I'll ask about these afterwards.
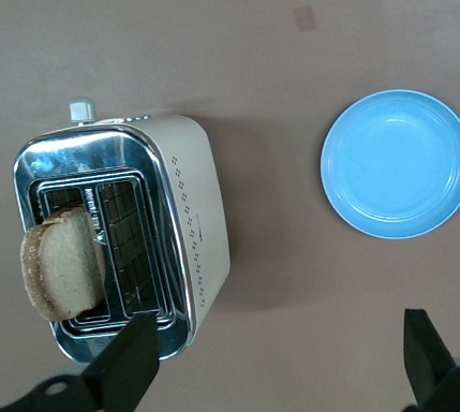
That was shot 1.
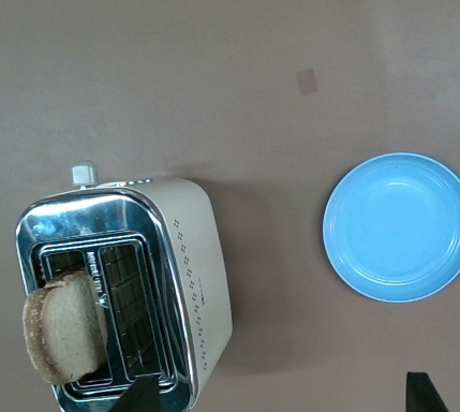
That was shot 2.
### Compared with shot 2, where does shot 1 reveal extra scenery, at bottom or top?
bottom

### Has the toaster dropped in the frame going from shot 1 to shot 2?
yes

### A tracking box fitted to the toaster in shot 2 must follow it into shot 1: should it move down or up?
up

